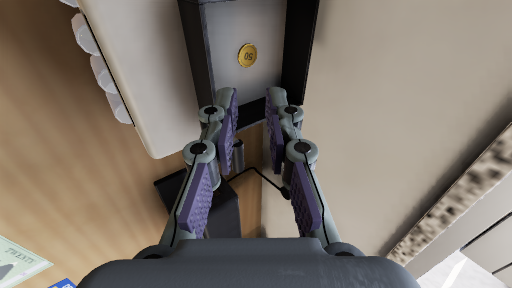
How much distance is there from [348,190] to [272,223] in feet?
1.40

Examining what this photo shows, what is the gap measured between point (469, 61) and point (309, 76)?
19.6 centimetres

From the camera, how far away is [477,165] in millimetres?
201

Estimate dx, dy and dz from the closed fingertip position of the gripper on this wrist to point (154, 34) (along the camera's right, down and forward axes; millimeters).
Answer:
(-76, -67, 27)

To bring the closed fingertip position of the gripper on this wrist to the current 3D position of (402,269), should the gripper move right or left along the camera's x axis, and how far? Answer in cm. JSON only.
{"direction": "right", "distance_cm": 3.5}

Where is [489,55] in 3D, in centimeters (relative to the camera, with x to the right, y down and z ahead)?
(20.2, -7.7, 18.5)

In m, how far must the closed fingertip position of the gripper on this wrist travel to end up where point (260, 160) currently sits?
0.48

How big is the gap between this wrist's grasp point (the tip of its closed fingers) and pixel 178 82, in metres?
0.10

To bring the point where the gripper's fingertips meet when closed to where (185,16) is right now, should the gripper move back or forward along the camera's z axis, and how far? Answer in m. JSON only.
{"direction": "forward", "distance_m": 0.022}

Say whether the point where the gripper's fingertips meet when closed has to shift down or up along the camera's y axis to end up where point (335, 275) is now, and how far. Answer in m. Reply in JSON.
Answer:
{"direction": "down", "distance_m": 0.046}

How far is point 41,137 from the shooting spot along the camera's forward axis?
280mm

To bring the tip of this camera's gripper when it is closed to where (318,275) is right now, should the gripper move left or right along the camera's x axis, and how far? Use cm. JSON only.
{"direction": "right", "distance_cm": 1.6}

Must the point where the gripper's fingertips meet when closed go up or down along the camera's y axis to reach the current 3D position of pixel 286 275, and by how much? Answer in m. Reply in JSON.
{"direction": "down", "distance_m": 0.046}

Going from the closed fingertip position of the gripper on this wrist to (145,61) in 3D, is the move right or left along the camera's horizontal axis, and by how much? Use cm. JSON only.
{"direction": "left", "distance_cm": 8.6}

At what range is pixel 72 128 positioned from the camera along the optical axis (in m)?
0.30

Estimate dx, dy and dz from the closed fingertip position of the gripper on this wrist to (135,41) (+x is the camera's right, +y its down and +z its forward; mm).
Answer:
(-88, -59, 22)

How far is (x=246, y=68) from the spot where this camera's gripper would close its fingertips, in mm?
115

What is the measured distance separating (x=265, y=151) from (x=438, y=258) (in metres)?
0.40

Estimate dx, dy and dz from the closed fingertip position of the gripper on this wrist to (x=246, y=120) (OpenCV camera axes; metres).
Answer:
(-0.007, -0.007, 0.092)

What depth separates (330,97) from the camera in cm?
33.9
